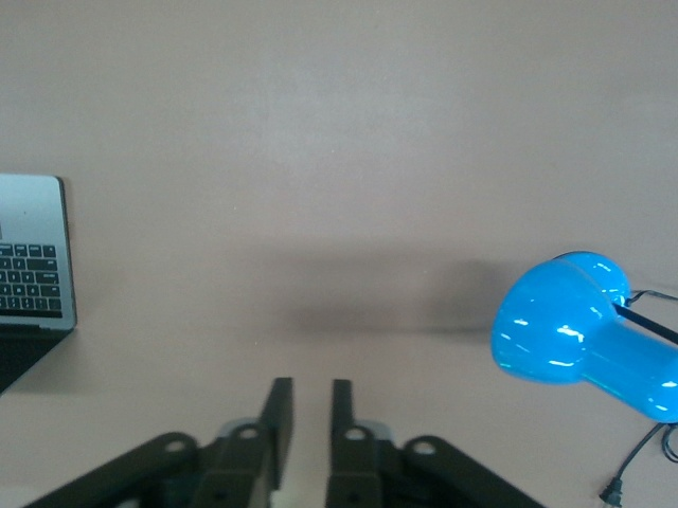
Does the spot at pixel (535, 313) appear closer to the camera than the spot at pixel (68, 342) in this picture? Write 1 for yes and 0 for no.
1
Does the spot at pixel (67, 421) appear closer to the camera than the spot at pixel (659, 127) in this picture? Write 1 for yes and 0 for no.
0
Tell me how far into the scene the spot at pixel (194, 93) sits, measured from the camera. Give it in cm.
The spot at pixel (194, 93) sits about 51.2 centimeters away.
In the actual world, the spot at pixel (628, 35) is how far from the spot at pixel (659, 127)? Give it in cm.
I get 12.1 centimeters.
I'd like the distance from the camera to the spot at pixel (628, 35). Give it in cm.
Somewhere near 49.7 centimeters.
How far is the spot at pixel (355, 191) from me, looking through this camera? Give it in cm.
Roughly 53.6 centimeters from the viewpoint.
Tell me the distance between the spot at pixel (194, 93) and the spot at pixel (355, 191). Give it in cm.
They're about 23.7 centimeters apart.
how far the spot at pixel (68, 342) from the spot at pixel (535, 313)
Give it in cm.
It comes to 60.7 centimeters.
